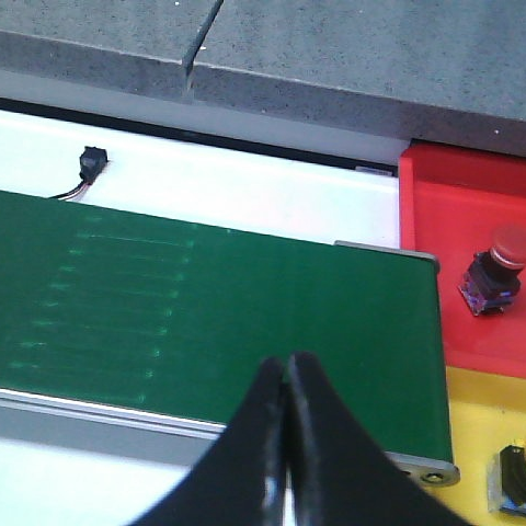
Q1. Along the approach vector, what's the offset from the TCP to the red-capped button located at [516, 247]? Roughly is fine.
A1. Roughly 27 centimeters

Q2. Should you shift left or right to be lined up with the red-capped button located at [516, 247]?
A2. Right

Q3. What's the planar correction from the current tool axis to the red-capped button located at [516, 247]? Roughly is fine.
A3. 17 centimeters to the right, 6 centimeters down

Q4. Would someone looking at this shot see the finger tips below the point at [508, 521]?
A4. No

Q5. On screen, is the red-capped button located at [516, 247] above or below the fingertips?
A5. Above

